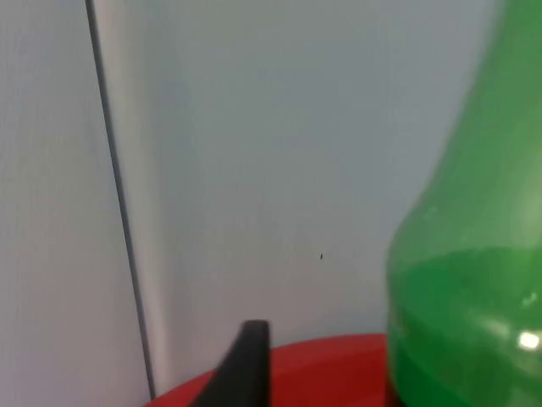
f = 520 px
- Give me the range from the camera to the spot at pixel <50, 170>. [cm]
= 21.3
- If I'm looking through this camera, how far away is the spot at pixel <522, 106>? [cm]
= 34.0
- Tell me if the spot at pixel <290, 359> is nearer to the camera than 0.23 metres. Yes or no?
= No.
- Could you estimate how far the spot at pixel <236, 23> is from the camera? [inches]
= 9.3
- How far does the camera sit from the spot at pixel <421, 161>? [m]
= 0.322
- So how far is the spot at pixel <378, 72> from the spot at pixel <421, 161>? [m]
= 0.067
